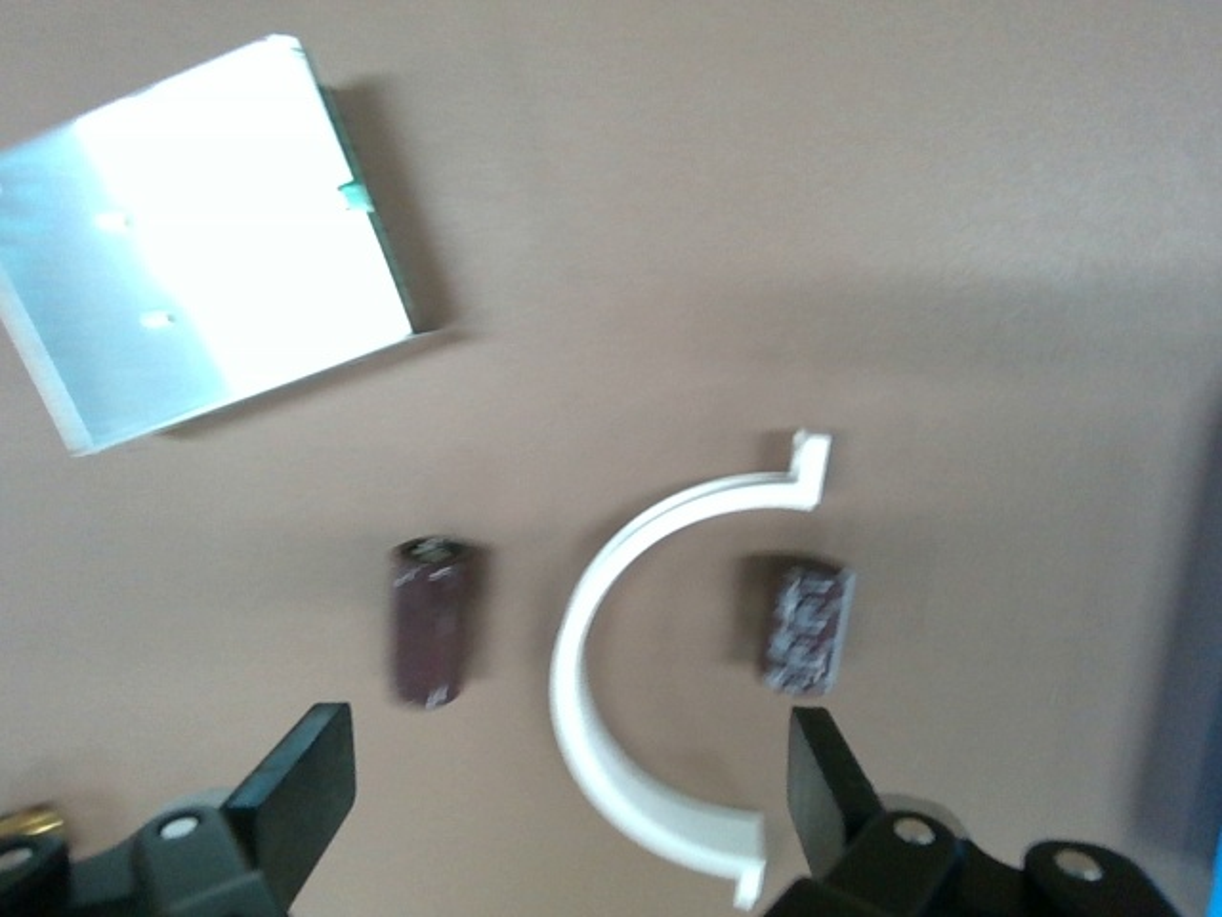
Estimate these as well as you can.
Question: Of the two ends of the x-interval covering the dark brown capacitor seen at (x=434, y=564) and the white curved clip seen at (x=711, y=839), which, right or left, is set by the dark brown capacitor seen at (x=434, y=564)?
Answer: left

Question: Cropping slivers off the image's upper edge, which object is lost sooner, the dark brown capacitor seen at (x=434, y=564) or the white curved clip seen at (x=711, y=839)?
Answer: the dark brown capacitor

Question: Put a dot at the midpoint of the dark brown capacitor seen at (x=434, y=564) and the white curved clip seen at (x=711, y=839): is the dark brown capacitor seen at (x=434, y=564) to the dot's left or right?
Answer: left

